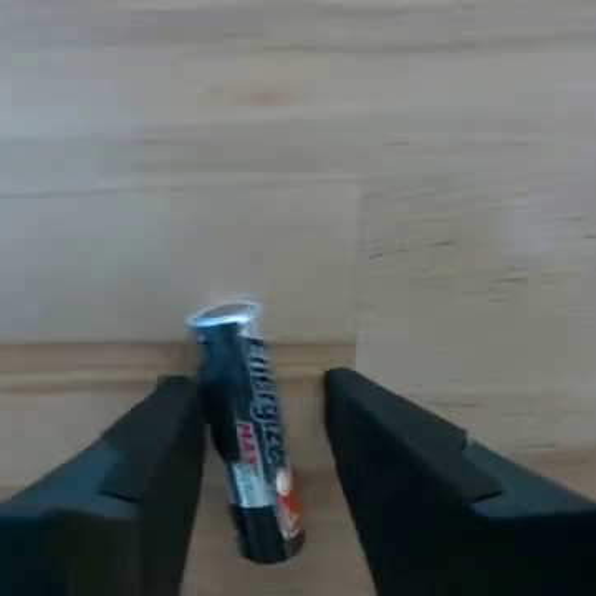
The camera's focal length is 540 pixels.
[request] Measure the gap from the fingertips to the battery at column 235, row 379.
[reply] 1.0 inches
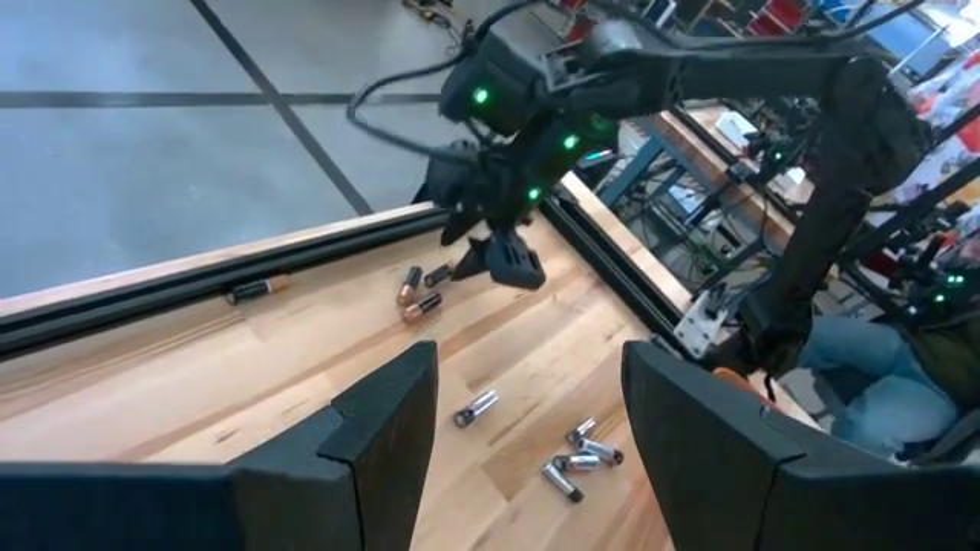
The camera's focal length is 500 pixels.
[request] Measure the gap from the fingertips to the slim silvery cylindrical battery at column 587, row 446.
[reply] 16.5 inches
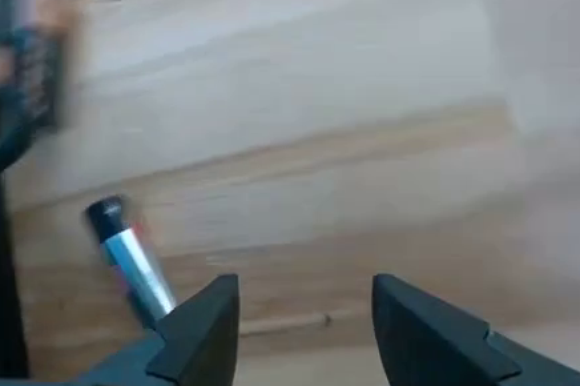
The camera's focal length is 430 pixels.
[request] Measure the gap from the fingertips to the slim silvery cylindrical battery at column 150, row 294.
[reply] 2.4 inches
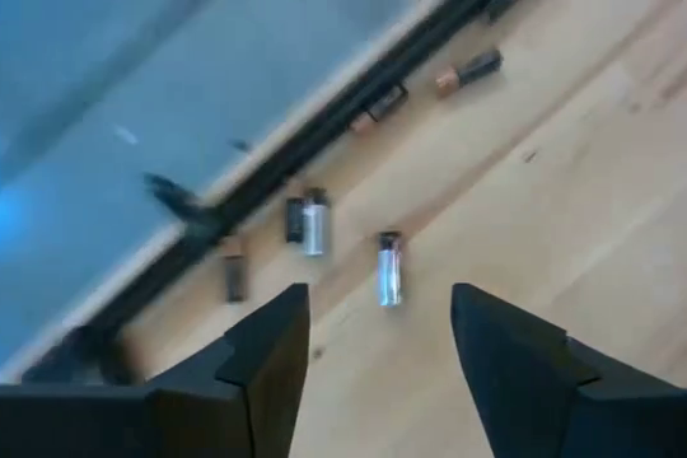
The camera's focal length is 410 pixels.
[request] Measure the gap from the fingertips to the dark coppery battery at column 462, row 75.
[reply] 9.3 inches
